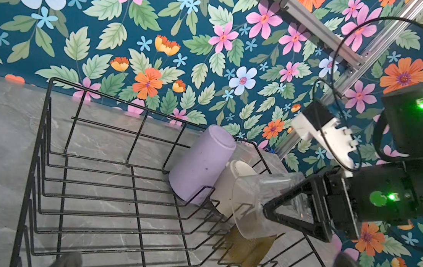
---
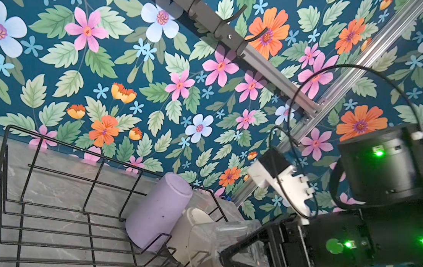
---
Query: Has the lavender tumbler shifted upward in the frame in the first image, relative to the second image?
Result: Yes.
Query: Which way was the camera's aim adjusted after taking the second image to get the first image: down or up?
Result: Down.
